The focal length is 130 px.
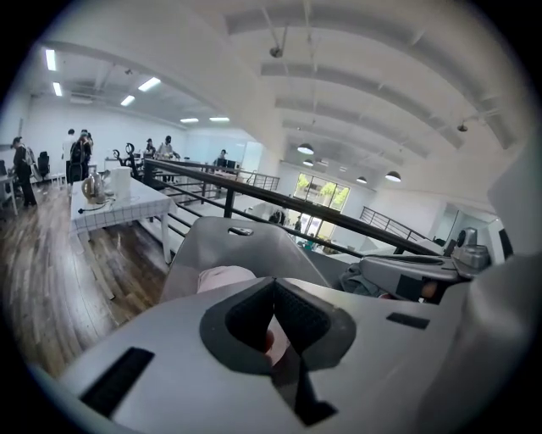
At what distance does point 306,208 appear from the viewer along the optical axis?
0.85 meters

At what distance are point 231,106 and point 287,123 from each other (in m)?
3.58

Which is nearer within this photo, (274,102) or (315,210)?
(315,210)

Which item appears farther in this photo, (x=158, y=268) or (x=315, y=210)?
(x=158, y=268)

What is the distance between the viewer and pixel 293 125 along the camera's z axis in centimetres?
493.9

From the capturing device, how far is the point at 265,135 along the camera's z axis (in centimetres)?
423.8

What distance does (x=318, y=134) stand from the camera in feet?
15.71

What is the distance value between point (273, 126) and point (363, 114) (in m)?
3.24

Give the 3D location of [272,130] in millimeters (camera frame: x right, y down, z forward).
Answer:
(-17, -3359, 4556)

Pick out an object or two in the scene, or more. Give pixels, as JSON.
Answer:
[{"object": "basket", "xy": [246, 246]}]

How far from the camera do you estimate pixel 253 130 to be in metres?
3.46

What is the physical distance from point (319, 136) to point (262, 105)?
3115 millimetres

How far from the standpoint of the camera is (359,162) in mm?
5568

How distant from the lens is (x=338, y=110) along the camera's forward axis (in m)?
3.15

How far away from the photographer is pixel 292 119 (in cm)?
457.7

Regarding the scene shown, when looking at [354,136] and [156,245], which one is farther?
[354,136]

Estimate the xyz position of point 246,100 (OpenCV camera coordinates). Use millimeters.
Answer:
(-645, -2867, 2522)

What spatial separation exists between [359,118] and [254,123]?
3.37m
